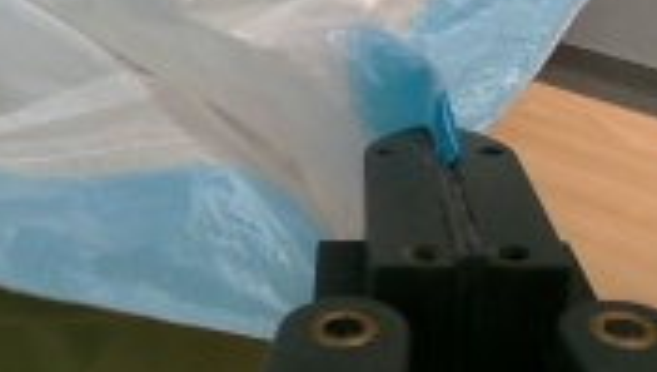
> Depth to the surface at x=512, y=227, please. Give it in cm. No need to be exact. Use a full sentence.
In this image, the depth of the surface at x=512, y=227 is roughly 8 cm.
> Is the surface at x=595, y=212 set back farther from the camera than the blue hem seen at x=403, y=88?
Yes
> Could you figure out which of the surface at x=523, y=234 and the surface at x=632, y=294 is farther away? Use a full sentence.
Looking at the surface at x=523, y=234 and the surface at x=632, y=294, the one further back is the surface at x=632, y=294.
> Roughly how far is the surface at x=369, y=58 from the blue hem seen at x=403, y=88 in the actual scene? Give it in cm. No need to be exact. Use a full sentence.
Between the surface at x=369, y=58 and the blue hem seen at x=403, y=88, the distance is 1 cm.
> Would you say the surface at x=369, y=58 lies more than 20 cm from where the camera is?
No
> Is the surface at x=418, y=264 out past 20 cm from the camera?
No
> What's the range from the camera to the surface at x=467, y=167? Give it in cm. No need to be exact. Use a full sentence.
The distance from the camera to the surface at x=467, y=167 is 10 cm.
